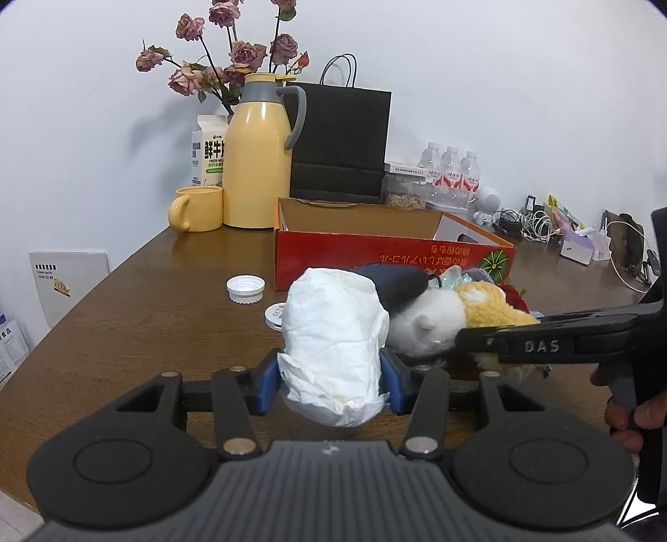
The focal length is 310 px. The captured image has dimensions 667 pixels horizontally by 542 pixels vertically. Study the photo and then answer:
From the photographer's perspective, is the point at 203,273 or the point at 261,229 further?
the point at 261,229

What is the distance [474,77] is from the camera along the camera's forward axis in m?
0.724

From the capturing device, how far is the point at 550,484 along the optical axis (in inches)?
1.51

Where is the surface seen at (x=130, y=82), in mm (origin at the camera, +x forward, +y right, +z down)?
(624, -583, -569)

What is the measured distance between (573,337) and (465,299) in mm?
111

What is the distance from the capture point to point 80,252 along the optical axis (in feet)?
2.583

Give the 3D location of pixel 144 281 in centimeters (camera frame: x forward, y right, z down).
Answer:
(34.5, -23.9, 0.3)

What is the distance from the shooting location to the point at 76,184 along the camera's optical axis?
0.710m

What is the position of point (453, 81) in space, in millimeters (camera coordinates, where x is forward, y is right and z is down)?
(728, 354, -579)

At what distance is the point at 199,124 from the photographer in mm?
568

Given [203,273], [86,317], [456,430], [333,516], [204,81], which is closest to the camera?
[333,516]

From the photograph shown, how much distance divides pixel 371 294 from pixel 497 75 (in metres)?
0.992

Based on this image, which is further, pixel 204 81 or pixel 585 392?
pixel 204 81

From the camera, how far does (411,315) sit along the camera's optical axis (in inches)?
8.77

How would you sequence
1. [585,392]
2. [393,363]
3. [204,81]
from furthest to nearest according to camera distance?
[204,81] > [585,392] > [393,363]

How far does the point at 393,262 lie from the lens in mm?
358

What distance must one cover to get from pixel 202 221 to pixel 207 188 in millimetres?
91

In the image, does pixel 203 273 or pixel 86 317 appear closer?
pixel 86 317

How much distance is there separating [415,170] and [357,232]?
0.801 feet

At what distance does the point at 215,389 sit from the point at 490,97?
1032 millimetres

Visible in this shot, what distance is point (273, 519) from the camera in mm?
39

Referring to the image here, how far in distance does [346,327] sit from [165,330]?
209 millimetres

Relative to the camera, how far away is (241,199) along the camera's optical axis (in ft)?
1.849
